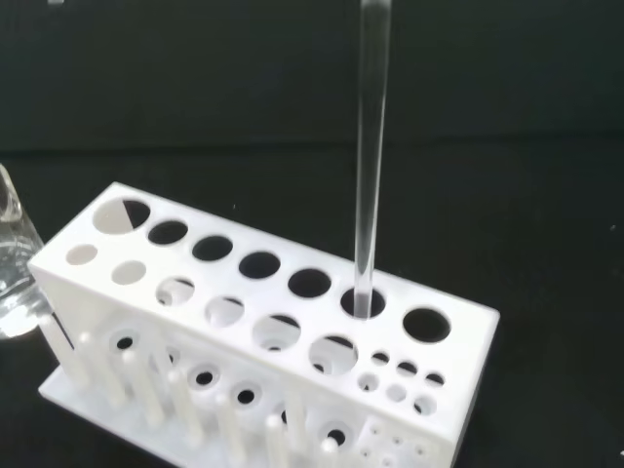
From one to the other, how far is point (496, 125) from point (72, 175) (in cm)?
36.4

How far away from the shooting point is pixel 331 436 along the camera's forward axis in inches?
12.92

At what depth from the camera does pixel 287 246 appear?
0.310 metres

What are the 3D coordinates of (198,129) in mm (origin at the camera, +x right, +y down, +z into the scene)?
(-105, -95, 537)

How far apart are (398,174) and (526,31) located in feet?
0.914

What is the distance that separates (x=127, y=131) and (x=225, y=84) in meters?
0.110

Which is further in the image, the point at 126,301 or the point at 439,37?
the point at 439,37

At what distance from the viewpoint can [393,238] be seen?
17.09 inches

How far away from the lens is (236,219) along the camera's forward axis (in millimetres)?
453

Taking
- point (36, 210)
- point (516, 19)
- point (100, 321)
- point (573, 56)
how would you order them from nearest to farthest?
1. point (100, 321)
2. point (36, 210)
3. point (573, 56)
4. point (516, 19)

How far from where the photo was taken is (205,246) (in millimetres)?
320

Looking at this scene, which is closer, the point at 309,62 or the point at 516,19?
the point at 309,62

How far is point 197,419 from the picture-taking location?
12.14 inches

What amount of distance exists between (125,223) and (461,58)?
0.402 metres

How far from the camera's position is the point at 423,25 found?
659mm

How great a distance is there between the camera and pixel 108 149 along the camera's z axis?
0.519m

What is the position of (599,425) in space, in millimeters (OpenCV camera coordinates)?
(156, 105, 330)
